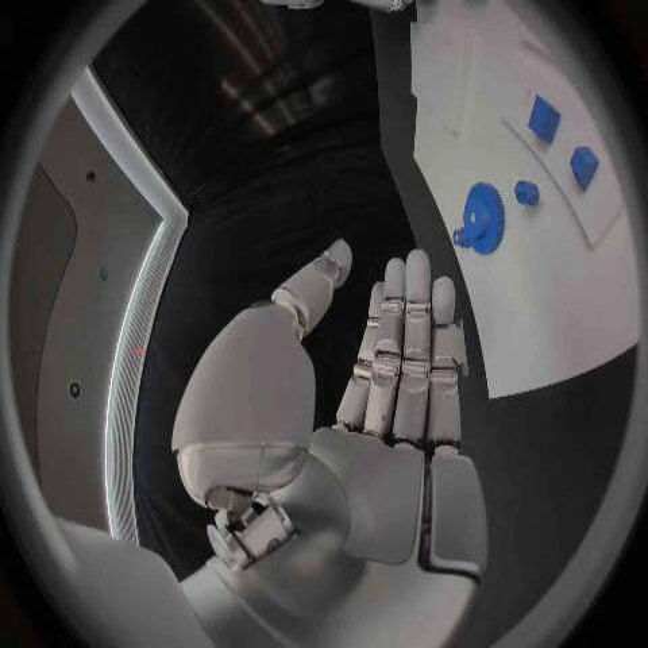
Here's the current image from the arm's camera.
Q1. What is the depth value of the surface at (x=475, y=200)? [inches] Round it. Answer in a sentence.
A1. It's roughly 5 inches from the lens.

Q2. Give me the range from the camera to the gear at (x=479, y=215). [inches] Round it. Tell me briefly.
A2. Depth: 5 inches.

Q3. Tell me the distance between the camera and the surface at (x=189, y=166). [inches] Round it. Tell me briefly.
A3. Estimated at 43 inches.

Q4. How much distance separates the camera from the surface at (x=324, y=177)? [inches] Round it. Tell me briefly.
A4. 40 inches.

